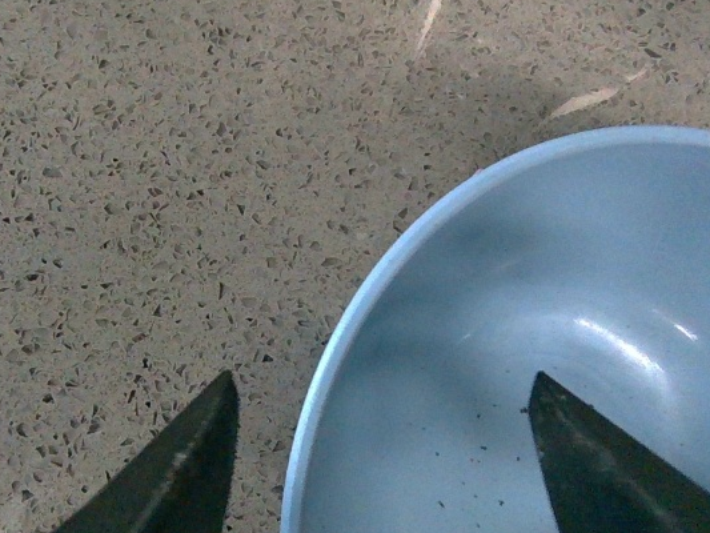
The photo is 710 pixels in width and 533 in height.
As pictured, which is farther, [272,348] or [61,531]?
[272,348]

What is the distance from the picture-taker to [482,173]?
84mm

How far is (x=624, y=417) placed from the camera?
137 mm

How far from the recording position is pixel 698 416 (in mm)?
134

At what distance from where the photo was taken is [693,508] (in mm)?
68

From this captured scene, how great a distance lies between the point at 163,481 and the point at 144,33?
122 millimetres

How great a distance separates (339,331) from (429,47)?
0.356 ft

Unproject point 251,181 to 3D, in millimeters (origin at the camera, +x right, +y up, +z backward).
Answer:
(-27, 22, -138)

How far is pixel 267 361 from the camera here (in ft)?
0.422

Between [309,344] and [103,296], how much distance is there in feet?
0.169

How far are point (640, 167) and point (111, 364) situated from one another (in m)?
0.119

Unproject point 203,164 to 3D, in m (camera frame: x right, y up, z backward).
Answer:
(-0.040, 0.026, -0.137)

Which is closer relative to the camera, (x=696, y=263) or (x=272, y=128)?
(x=696, y=263)

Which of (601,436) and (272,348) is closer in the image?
(601,436)

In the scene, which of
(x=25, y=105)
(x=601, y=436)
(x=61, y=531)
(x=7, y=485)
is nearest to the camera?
(x=61, y=531)

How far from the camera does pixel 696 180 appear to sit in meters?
0.102

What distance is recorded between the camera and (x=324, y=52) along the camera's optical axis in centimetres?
15.0

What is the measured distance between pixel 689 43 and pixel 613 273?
0.095 m

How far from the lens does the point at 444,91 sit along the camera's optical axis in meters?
0.154

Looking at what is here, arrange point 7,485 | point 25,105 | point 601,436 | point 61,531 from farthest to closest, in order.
point 25,105, point 7,485, point 601,436, point 61,531

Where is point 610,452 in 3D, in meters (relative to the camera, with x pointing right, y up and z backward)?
(0.037, -0.027, -0.078)

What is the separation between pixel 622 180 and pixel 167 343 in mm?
104

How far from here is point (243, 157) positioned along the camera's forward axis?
5.49 inches
